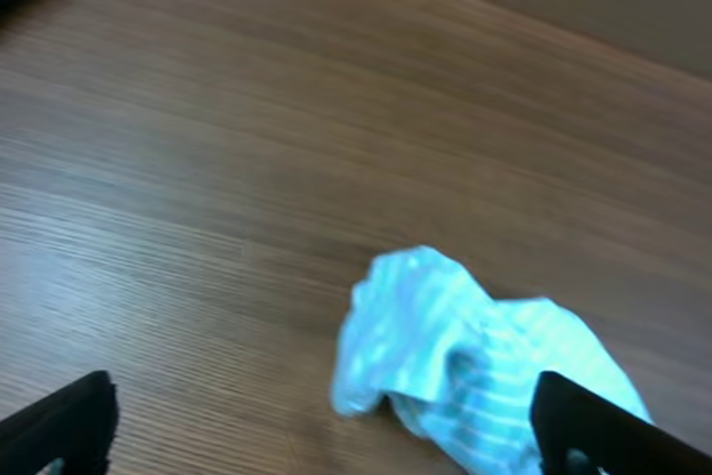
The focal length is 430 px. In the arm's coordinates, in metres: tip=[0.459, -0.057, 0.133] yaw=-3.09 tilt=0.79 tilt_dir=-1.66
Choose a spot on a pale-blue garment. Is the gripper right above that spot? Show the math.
Pale-blue garment: at (447, 350)
Going straight down, the gripper lands at: (287, 388)
Offset right in the picture ≈ 0.063 m
Offset up in the picture ≈ 0.017 m
Picture right, in the arm's axes = (cos(yaw), sin(yaw)) = (cos(-3.09), sin(-3.09)) = (-0.999, -0.052)
Picture up, in the arm's axes = (-sin(yaw), cos(yaw)) = (0.052, -0.999)
Move = offset right × picture right + offset up × picture up = 0.063 × (-0.999, -0.052) + 0.017 × (0.052, -0.999) = (-0.062, -0.020) m
Target = tip + move = (0.459, -0.057) + (-0.062, -0.020) = (0.397, -0.077) m
Length of the move = √((-0.062)² + (-0.020)²) = 0.065 m
Lined up (within 0.02 m)? 0.065 ≥ 0.02, so no
